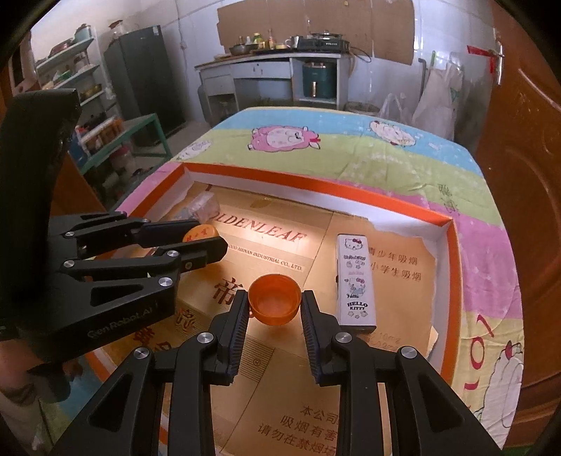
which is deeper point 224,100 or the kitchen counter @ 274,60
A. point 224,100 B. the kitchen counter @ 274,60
A.
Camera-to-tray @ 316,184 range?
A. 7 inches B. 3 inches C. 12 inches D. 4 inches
A.
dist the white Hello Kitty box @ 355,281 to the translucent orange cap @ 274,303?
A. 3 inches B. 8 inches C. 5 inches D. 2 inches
D.
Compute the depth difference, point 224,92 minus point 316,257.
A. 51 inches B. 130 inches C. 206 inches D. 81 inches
A.
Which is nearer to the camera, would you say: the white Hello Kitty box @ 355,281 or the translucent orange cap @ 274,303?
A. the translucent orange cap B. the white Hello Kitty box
A.
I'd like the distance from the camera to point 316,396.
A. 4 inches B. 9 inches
A.
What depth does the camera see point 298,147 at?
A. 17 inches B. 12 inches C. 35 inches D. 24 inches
B.
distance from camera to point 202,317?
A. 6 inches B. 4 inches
A.
